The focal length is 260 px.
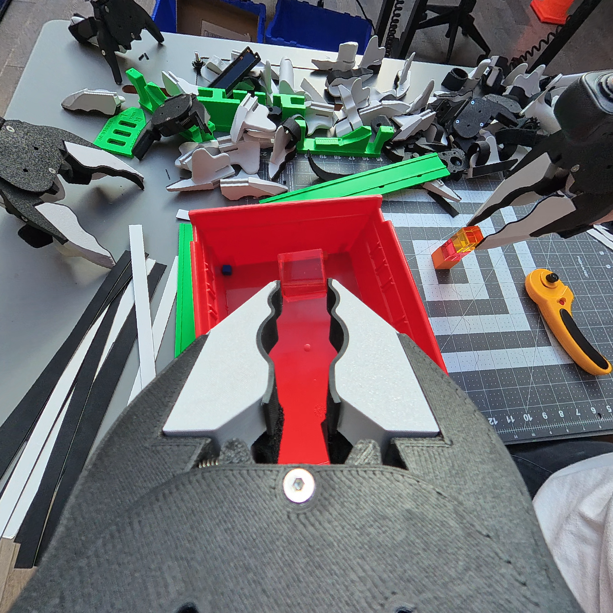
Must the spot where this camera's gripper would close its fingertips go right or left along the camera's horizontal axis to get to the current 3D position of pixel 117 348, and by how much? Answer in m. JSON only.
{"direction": "left", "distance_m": 0.222}

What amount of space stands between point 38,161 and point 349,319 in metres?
0.380

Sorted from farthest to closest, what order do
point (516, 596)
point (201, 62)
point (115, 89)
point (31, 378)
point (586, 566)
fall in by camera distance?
point (201, 62) → point (115, 89) → point (31, 378) → point (586, 566) → point (516, 596)

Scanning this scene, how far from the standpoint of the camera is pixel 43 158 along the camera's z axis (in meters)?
0.277

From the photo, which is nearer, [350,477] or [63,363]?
[350,477]

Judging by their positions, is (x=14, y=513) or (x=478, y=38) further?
(x=478, y=38)

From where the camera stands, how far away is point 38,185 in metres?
0.269

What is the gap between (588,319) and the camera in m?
0.398

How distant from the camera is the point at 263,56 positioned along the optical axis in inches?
20.19

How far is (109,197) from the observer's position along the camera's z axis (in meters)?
0.368

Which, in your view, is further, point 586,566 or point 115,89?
point 115,89

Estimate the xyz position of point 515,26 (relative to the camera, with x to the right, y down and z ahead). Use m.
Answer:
(1.846, -2.478, 2.272)

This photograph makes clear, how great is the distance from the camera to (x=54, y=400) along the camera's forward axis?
0.908 feet

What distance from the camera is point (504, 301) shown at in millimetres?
390

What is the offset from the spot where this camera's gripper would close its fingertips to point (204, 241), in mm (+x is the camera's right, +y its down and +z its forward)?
(-113, -58, 134)

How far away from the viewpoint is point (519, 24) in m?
2.287

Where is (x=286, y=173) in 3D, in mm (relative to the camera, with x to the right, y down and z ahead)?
(-32, -217, 420)

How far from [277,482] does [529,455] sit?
411 millimetres

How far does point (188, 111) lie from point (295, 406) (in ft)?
1.407

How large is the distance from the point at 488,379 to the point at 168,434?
0.404 meters

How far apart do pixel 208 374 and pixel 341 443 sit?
0.828ft

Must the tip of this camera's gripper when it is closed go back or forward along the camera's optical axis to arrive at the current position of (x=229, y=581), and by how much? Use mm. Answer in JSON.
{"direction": "back", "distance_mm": 113}

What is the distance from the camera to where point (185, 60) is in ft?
1.577

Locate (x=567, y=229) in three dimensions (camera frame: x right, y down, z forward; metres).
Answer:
(0.256, -0.076, 0.252)

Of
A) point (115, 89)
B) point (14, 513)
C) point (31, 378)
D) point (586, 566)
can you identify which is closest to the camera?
point (586, 566)

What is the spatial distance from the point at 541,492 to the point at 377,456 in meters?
0.321

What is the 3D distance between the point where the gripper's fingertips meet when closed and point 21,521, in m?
0.360
